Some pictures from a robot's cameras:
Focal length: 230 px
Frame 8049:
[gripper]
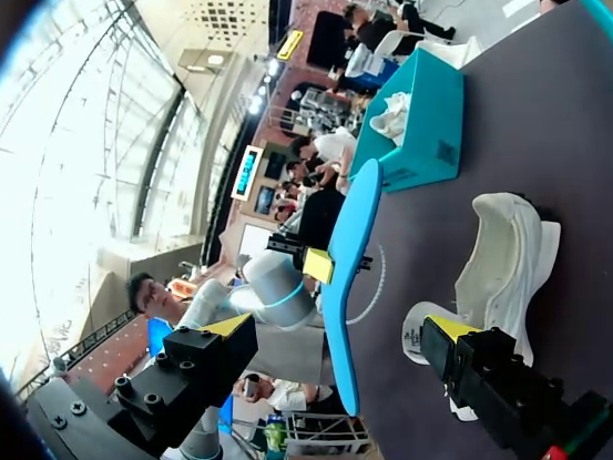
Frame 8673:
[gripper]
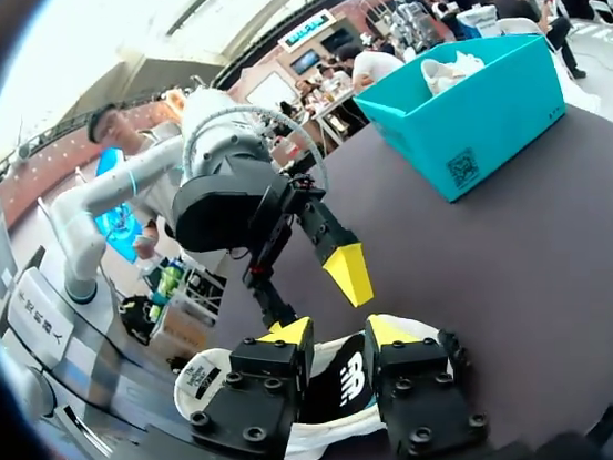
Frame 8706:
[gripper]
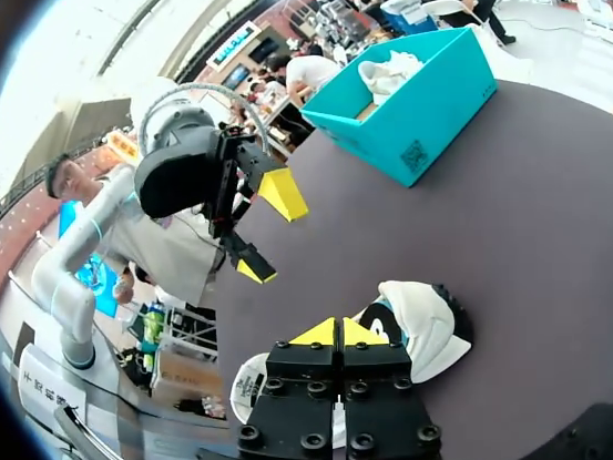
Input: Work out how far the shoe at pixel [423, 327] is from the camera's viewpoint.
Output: 5.7 inches
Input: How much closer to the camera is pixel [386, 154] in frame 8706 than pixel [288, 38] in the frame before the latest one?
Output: 197.2 inches
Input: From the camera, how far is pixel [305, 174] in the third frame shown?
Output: 26.5 inches
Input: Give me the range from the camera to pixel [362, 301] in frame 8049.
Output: 28.5 inches
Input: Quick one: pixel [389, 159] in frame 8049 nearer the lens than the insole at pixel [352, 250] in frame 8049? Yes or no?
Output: no
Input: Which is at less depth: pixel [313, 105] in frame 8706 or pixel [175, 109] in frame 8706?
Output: pixel [175, 109] in frame 8706
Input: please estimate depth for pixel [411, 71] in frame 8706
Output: 13.8 inches
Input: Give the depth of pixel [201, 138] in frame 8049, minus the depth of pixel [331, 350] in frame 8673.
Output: 240.0 inches
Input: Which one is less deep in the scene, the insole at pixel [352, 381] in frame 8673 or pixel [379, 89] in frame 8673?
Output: the insole at pixel [352, 381] in frame 8673
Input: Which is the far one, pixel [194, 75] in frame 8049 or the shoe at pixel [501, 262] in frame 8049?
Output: pixel [194, 75] in frame 8049
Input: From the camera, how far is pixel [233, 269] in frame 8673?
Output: 30.0 inches
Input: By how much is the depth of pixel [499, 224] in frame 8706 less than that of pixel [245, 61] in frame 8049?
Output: 208.8 inches
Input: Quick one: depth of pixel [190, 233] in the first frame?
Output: 280.9 inches
